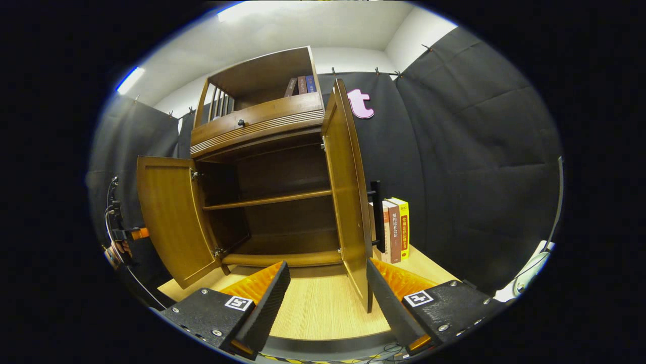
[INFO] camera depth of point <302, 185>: 82.8 cm
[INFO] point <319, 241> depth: 70.9 cm
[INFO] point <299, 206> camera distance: 86.4 cm
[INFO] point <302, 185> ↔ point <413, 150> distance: 78.9 cm
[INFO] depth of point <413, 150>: 97.1 cm
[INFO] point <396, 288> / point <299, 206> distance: 80.4 cm
